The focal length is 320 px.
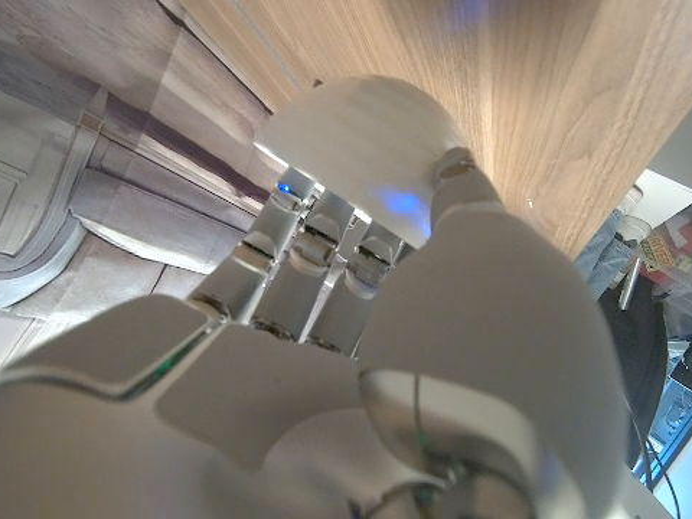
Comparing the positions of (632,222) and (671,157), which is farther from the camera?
(632,222)

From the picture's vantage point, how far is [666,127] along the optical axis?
159 millimetres

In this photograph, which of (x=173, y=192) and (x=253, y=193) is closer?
(x=173, y=192)

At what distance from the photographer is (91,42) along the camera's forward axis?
0.530 metres

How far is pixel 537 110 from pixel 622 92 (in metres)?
0.056

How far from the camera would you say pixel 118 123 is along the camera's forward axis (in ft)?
1.874

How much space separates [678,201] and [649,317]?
0.878 metres

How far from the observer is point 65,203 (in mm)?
538

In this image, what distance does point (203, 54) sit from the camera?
0.650m

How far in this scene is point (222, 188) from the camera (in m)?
0.752

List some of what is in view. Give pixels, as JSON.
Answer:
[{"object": "bowl", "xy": [362, 142]}]

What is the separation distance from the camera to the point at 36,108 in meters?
0.502

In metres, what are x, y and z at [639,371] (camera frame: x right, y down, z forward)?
(1.511, 0.532, 1.538)

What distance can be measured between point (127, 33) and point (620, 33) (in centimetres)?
68.0

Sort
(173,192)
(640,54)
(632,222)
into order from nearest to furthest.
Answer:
(640,54)
(173,192)
(632,222)

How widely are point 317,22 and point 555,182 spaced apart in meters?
0.264

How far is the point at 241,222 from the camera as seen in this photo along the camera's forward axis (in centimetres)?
82.4

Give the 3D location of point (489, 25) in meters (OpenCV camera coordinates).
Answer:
(0.084, -0.126, 0.184)
